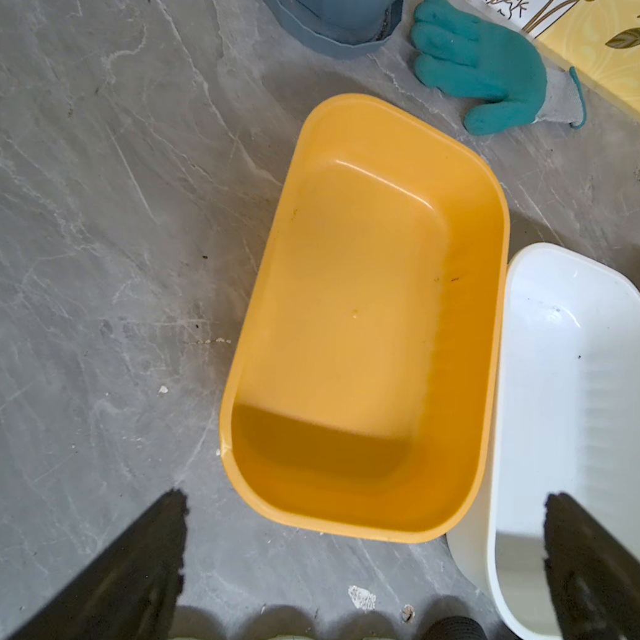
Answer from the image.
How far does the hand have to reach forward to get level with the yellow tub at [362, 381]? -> Approximately 17.5 cm
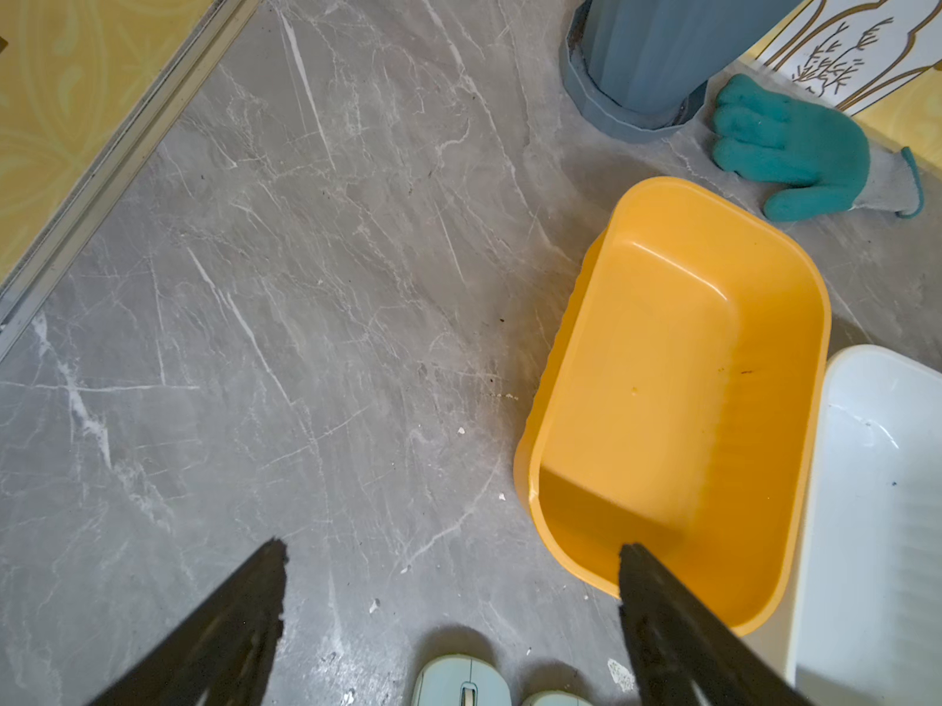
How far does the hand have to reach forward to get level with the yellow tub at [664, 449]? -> Approximately 16.5 cm
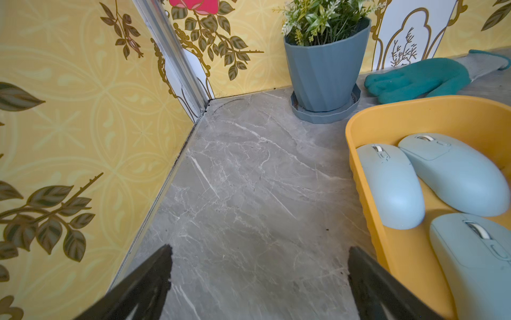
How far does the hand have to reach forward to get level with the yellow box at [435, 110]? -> Approximately 15.9 cm
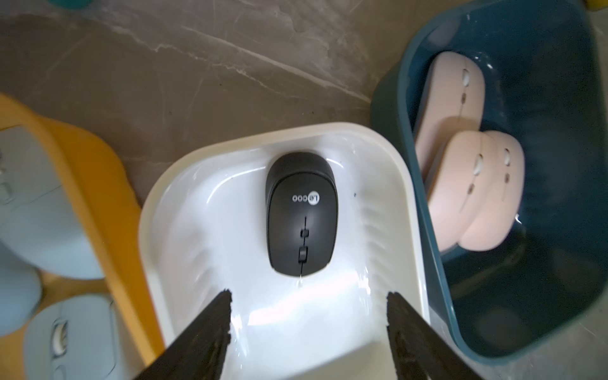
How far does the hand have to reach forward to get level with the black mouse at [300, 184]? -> Approximately 8.0 cm
